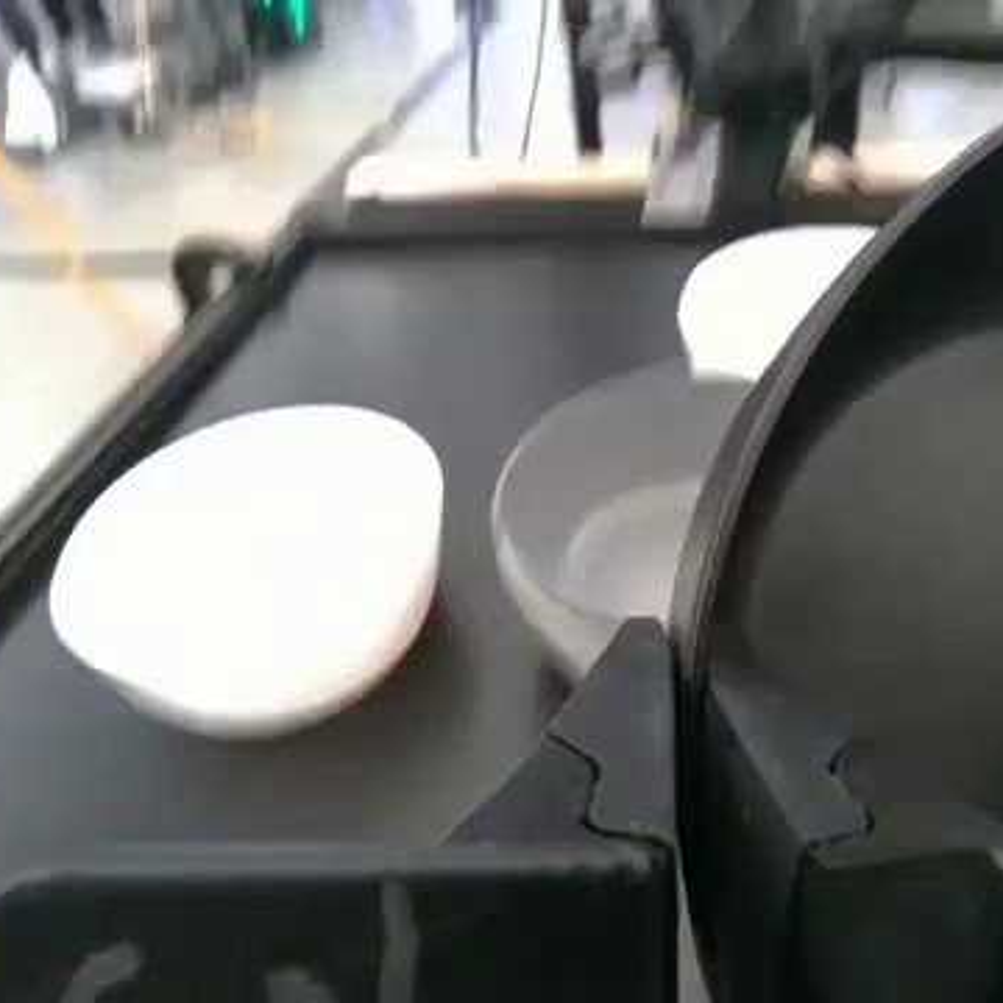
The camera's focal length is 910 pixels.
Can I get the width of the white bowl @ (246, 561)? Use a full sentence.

To fit around the white bowl @ (246, 561), the fingers should spread 15.7 centimetres.

